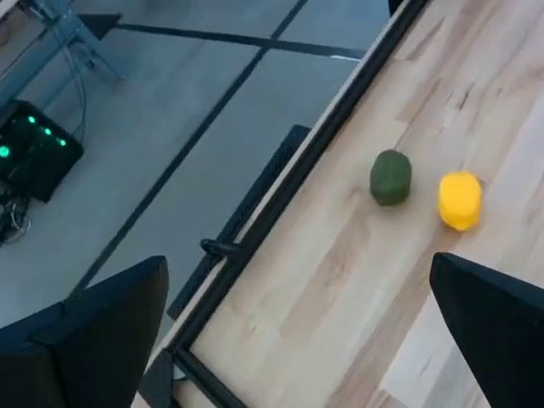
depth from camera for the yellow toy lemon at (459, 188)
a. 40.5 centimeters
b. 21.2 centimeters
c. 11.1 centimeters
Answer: a
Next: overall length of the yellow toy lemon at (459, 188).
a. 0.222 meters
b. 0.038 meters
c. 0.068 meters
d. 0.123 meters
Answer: c
